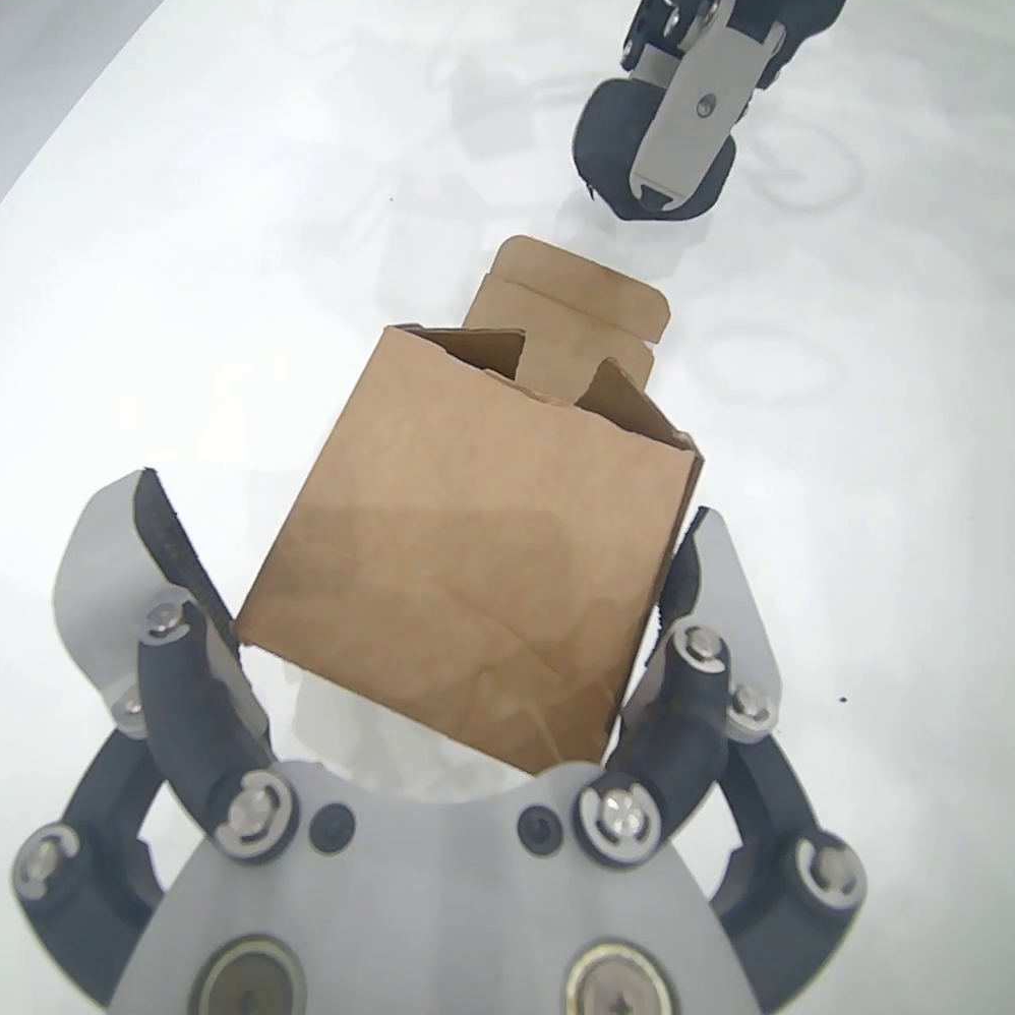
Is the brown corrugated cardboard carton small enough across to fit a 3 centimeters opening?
no
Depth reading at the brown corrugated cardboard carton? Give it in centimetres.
9.9
